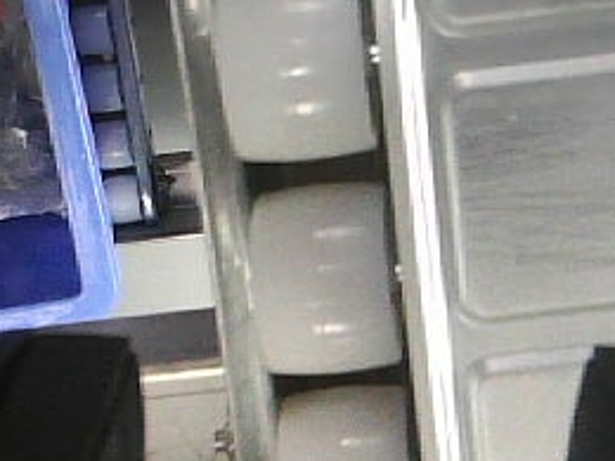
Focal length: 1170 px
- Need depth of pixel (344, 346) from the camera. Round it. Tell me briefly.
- The distance between the lens and pixel (344, 346) is 8 inches.
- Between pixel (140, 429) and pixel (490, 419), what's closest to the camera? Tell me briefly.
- For pixel (140, 429) versus pixel (490, 419), closer to the camera is pixel (140, 429).
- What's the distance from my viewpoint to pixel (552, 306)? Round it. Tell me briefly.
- Pixel (552, 306) lies at roughly 7 inches from the camera.
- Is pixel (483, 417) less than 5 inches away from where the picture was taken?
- nope
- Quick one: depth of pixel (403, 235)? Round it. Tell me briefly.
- Pixel (403, 235) is at a depth of 7 inches.
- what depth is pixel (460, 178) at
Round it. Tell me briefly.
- The range from the camera to pixel (460, 178) is 7 inches.
